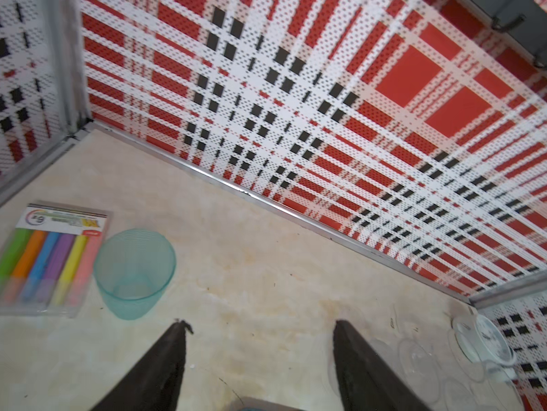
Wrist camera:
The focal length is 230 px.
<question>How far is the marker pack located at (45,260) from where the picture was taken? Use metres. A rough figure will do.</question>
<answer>I'd estimate 0.28 metres.</answer>
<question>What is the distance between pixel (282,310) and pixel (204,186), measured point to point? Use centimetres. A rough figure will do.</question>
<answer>Roughly 29 centimetres.</answer>
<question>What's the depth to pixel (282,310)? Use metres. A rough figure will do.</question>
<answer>I'd say 0.43 metres.</answer>
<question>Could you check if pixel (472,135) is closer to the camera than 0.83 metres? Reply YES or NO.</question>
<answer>YES</answer>
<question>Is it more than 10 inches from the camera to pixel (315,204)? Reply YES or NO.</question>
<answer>YES</answer>
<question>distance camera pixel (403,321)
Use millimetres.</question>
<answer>Roughly 564 millimetres from the viewpoint.</answer>
